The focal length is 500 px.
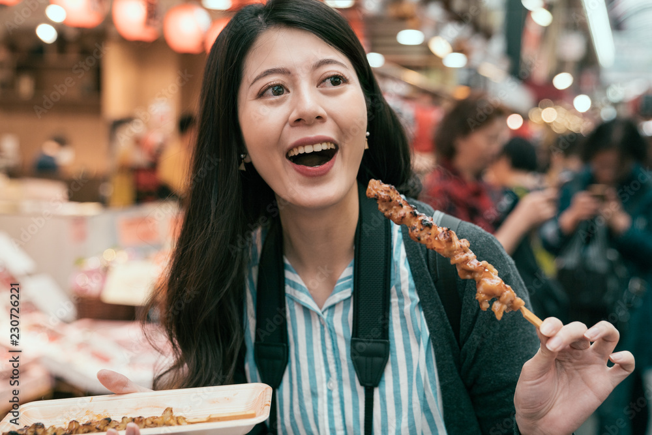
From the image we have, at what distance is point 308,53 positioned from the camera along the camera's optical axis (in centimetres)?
170

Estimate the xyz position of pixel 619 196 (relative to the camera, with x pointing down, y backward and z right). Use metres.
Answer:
(-0.17, -4.04, 2.36)

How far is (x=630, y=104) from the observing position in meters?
24.8

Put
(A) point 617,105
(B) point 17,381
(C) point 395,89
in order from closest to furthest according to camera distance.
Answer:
(B) point 17,381, (C) point 395,89, (A) point 617,105

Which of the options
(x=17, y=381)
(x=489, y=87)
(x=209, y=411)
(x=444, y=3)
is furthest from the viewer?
(x=489, y=87)

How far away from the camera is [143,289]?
14.5 feet

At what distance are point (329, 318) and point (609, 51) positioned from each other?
101 ft

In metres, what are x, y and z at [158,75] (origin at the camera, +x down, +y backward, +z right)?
(-3.01, -10.70, -3.57)

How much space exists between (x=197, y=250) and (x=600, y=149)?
3.69 meters

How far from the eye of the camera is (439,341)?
1.68 m

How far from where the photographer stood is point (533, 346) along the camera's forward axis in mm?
1696

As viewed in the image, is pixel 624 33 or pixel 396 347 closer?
pixel 396 347

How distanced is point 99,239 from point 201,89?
3.93 metres

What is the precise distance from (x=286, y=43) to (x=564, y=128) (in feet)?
90.9

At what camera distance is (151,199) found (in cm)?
700

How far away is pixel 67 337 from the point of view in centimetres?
396

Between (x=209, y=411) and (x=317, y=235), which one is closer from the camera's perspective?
(x=209, y=411)

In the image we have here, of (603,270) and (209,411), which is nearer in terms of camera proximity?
(209,411)

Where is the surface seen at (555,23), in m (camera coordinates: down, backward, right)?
(-7.40, -19.12, 8.72)

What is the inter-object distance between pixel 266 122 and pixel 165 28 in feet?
17.4

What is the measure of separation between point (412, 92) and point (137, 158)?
20.9 feet

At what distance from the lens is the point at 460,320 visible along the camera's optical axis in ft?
5.55

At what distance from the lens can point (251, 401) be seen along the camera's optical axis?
1.46 m
